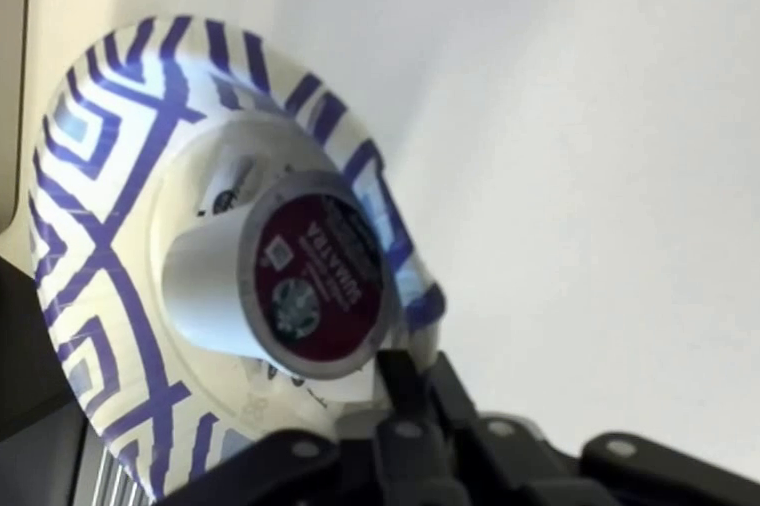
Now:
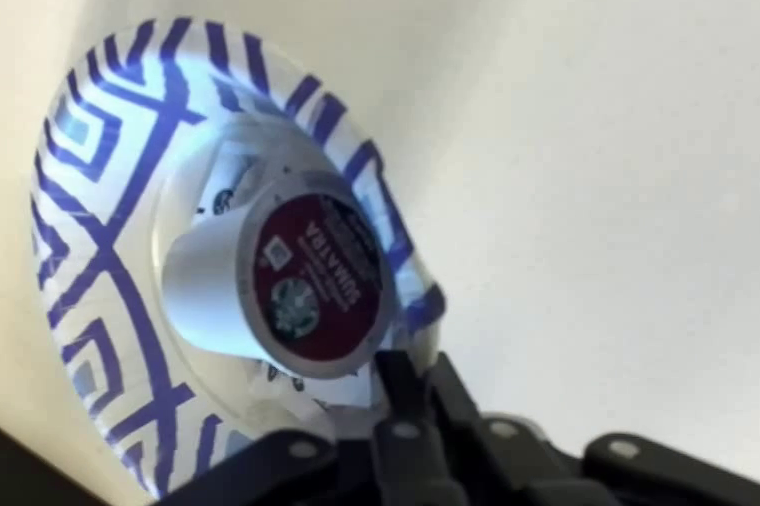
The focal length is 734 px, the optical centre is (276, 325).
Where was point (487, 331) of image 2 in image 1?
[566, 257]
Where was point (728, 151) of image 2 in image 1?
out of view
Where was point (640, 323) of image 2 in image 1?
[709, 244]
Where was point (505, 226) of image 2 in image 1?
[581, 161]
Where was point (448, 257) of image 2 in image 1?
[529, 192]
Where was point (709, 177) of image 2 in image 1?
out of view
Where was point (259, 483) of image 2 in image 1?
on the gripper
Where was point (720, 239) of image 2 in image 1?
out of view
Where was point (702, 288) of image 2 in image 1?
out of view
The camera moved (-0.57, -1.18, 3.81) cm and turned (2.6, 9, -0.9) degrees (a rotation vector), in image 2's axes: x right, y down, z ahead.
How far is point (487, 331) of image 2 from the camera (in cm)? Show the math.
In image 1: (566, 257)
Lens distortion: small
Without the rotation = (566, 257) rotated by (-2.6, -9, 0.9) degrees = (440, 296)
Shift in x = 440 - 487 = -47 px
Pixels from centre = 440 - 276 = 164 px
Depth = (focal length · move right - pixels from centre · move ahead) / shift = (734 · (-0.57) - 164 · 3.81) / (-47) = (-418.38 - 624.84) / (-47) = -1043.22 / (-47) = 22.2 cm
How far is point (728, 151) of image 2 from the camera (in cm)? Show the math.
In image 1: out of view, so can't triangulate
Estimated depth ≈ 18.5 cm
